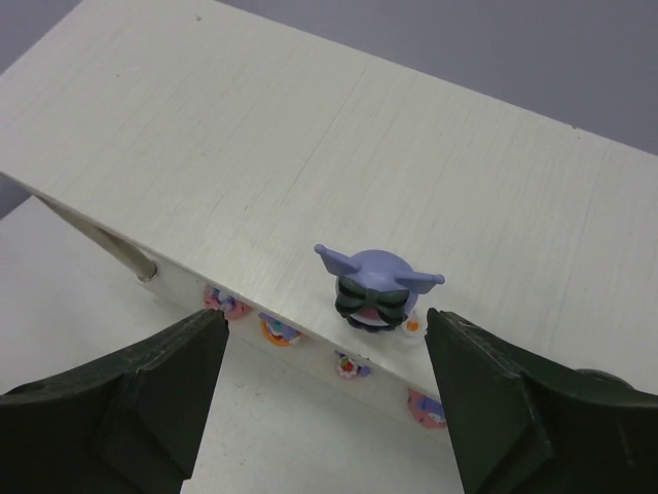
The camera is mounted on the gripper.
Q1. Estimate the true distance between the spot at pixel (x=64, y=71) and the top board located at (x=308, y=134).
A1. roughly 188 millimetres

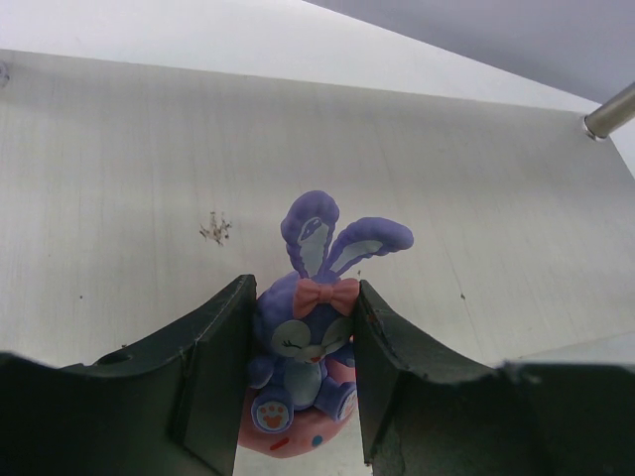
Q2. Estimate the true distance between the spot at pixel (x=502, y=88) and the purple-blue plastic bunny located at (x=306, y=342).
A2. roughly 444 millimetres

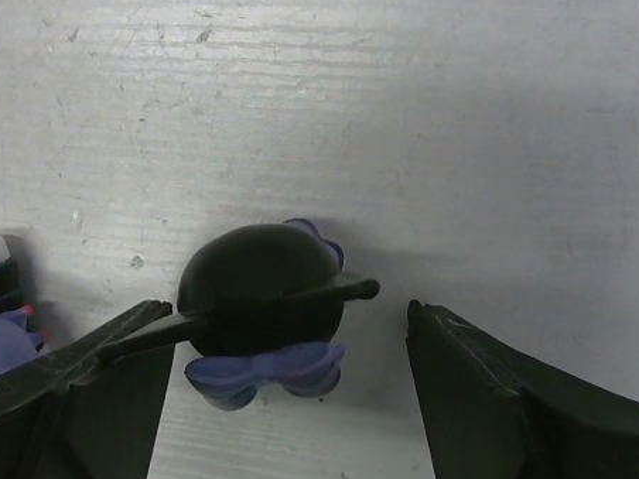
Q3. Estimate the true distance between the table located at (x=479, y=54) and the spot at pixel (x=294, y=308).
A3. roughly 79 millimetres

